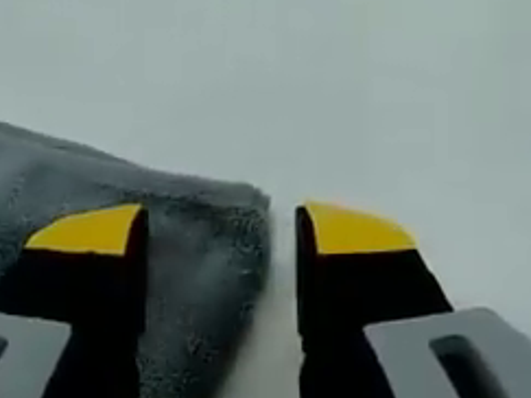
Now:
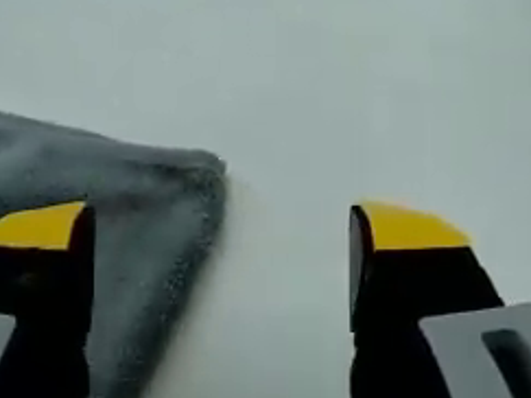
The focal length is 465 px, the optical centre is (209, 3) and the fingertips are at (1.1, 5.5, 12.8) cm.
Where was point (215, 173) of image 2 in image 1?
[258, 214]
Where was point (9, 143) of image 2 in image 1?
out of view
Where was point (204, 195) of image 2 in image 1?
[244, 244]
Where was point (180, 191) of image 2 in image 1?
[212, 236]
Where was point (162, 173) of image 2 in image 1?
[188, 210]
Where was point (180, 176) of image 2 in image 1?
[213, 217]
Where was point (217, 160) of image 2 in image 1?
[261, 196]
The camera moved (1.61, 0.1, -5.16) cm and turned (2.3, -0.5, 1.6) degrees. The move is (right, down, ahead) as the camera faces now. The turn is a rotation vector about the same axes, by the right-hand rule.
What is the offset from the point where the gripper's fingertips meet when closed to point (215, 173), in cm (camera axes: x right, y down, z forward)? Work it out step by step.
Match in image 1: (258, 214)
Lens distortion: noticeable, but triangulation still works here
With the camera's turn undone = (258, 214) rotated by (-2.3, 0.5, -1.6) degrees = (269, 236)
Shift in y = 236 - 173 = 63 px
Pixels from centre = 236 - 3 = 233 px
Depth = (focal length × move down - pixels from centre × move ahead) / shift = (465 × 0.1 - 233 × (-5.16)) / 63 = (46.5 - (-1202.28)) / 63 = 1248.78 / 63 = 19.8 cm
Right of the camera ≈ 0.3 cm
Down from the camera ≈ 7.6 cm
Offset = (right, down, depth) - fingertips = (0.3, 7.6, 19.8) - (1.1, 5.5, 12.8) = (-0.8, 2.1, 7.0) cm
Would closing now pinch that exact spot? no
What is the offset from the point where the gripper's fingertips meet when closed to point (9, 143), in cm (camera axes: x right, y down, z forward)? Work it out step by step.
Match in image 1: out of view, so can't triangulate
Depth ≈ 22.8 cm
Right of the camera ≈ -10.9 cm
Down from the camera ≈ 7.6 cm
Offset = (right, down, depth) - fingertips = (-10.9, 7.6, 22.8) - (1.1, 5.5, 12.8) = (-12.0, 2.1, 10.0) cm
Would closing now pinch that exact spot? no
